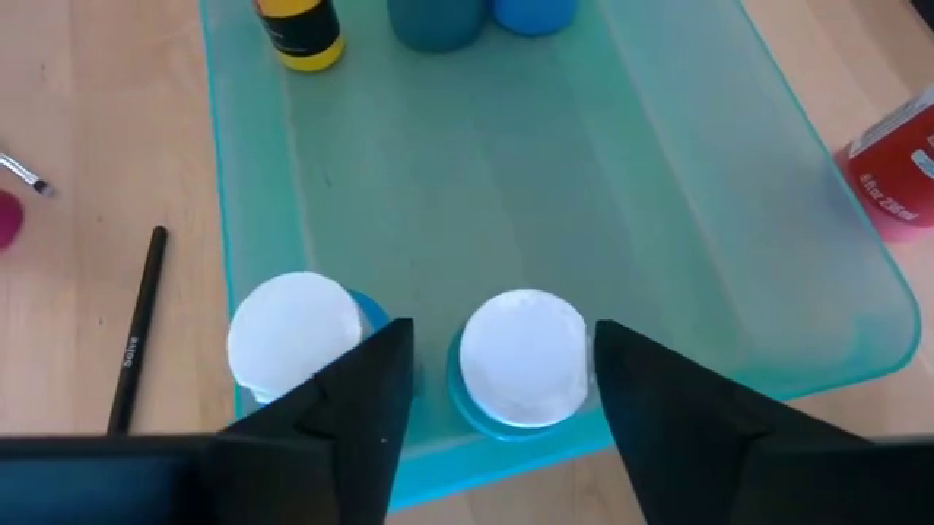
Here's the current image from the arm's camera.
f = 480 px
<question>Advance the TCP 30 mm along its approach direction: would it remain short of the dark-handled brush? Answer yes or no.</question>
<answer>yes</answer>
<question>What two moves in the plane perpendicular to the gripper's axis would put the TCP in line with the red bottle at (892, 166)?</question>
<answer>right 154 mm, up 25 mm</answer>
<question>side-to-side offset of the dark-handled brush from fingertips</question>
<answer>left 144 mm</answer>
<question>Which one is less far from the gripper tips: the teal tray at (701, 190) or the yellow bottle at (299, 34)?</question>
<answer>the teal tray</answer>
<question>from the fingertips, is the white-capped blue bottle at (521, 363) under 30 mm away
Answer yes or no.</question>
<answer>yes</answer>
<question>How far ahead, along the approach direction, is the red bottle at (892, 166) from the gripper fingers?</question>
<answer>86 mm</answer>
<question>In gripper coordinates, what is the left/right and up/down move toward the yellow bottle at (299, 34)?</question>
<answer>left 84 mm, up 76 mm</answer>
